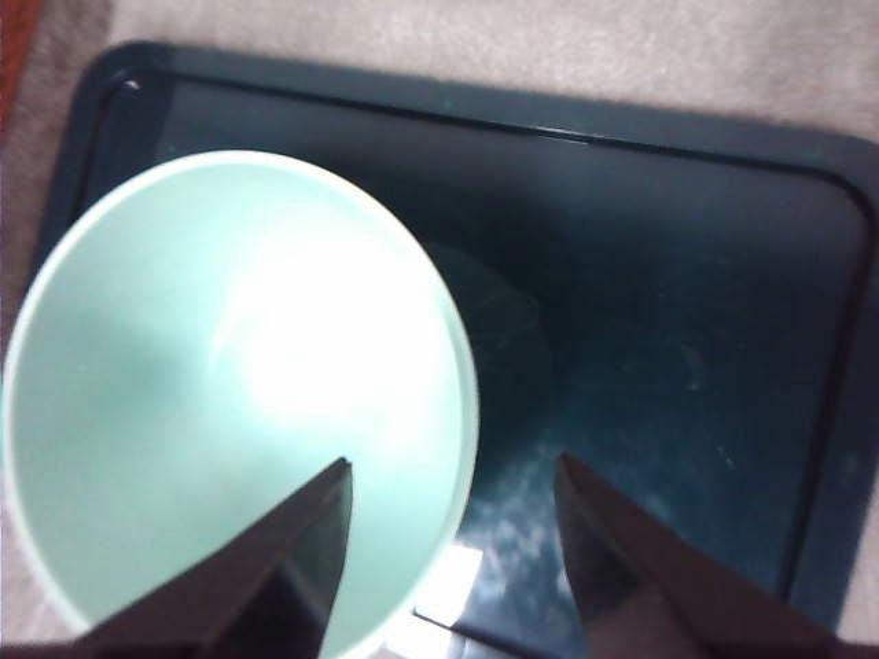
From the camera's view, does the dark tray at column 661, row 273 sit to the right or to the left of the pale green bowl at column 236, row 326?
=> Right.
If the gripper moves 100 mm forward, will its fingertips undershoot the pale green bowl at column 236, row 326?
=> No.
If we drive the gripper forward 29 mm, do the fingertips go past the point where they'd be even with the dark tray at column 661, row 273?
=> No.
